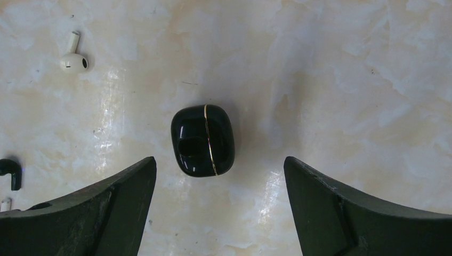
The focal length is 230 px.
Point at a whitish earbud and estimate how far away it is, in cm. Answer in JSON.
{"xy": [72, 62], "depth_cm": 17.4}
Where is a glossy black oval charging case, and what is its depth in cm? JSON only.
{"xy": [201, 129], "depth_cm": 16.0}
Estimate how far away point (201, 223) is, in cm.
20.1
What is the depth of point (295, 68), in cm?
16.8
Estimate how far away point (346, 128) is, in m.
0.17
